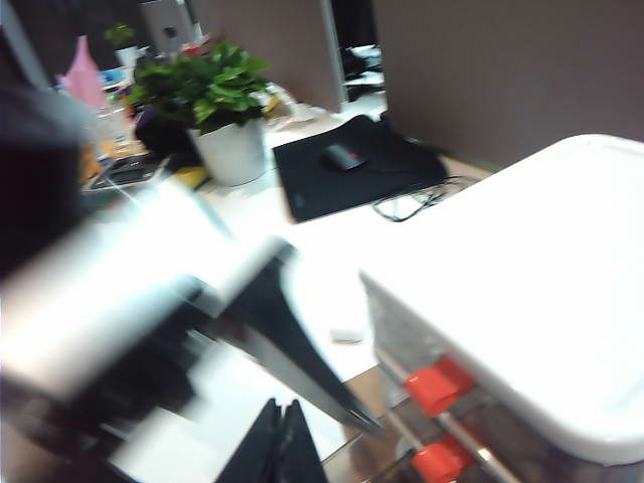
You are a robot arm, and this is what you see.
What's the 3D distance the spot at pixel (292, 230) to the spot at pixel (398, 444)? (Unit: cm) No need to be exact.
About 50 cm.
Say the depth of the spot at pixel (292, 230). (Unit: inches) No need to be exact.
About 30 in.
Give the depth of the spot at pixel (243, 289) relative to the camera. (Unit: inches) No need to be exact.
About 8 in.
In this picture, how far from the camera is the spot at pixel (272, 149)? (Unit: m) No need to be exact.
About 1.05 m.
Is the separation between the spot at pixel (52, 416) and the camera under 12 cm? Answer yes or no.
No.
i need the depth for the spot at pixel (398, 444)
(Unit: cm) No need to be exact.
About 28 cm.
